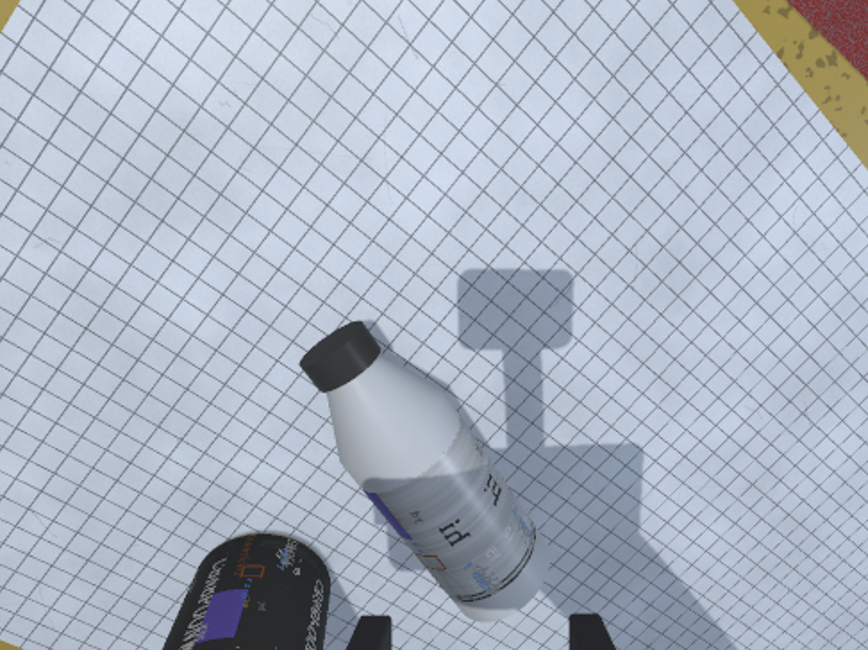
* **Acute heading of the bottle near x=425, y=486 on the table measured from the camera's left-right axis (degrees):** 59 deg
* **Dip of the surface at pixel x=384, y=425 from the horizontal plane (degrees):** 26 deg
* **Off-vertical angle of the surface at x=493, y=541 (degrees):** 63 deg
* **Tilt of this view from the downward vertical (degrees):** 19 deg
